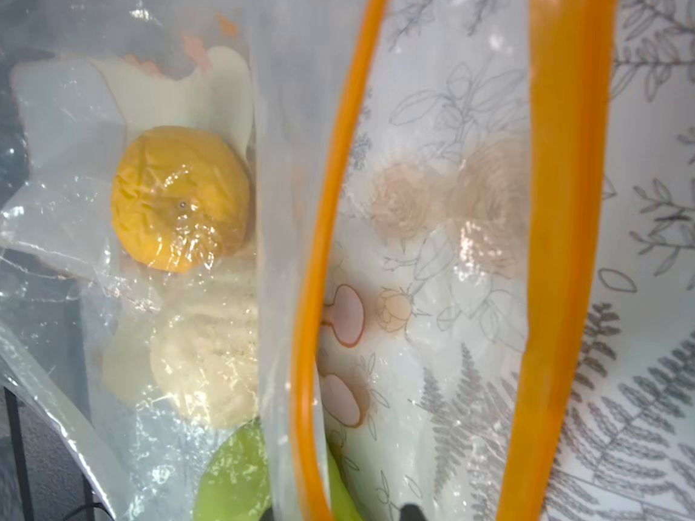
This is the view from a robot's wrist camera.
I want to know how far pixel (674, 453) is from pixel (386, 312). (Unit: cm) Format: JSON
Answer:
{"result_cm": 9.6}
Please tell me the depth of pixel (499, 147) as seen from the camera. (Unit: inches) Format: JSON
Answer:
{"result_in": 5.1}
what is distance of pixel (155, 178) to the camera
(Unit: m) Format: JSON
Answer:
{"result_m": 0.181}
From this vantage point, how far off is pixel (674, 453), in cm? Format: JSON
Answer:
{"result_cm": 10.2}
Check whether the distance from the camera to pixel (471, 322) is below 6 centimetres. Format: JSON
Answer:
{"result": false}
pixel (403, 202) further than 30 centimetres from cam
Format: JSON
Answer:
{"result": false}
